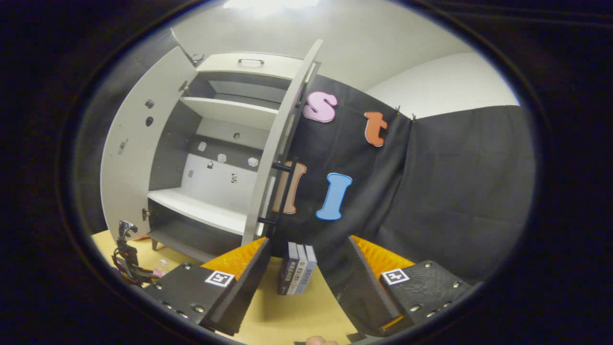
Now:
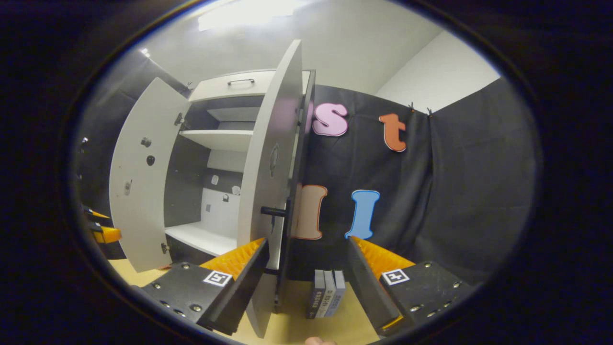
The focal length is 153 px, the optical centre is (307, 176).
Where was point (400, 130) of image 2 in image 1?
[381, 128]
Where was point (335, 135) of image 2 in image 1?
[322, 121]
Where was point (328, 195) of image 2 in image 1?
[306, 173]
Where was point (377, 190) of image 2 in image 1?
[350, 177]
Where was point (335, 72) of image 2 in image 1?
[334, 64]
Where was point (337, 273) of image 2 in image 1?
[308, 248]
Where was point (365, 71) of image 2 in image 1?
[363, 69]
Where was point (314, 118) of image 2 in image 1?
[306, 103]
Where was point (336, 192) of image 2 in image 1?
[314, 172]
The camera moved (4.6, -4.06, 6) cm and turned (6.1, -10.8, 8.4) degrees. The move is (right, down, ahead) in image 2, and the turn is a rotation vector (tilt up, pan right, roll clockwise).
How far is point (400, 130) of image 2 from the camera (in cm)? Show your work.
Same point in image 1: (381, 128)
Lens distortion: too large to triangulate
Depth by eye: about 76.1 cm
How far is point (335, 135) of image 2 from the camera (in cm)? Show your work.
Same point in image 1: (322, 121)
Lens distortion: too large to triangulate
Depth by eye: about 74.1 cm
